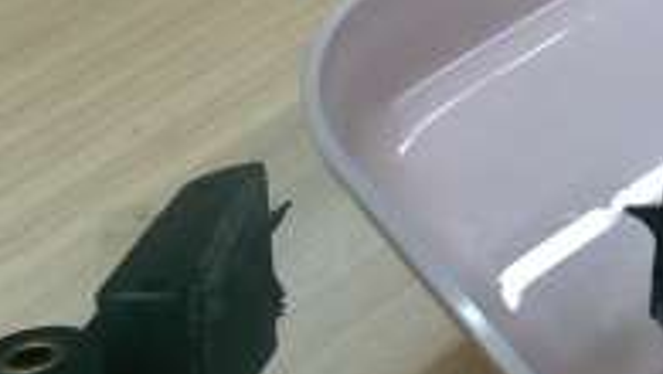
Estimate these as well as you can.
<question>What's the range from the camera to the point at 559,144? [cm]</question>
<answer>20.1cm.</answer>
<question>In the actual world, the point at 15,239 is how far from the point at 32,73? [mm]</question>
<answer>58mm.</answer>
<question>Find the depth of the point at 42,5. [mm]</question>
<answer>260mm.</answer>
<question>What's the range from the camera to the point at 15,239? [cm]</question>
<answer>22.2cm.</answer>
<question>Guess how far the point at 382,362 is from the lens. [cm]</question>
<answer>19.6cm.</answer>
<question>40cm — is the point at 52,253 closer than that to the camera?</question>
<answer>Yes.</answer>
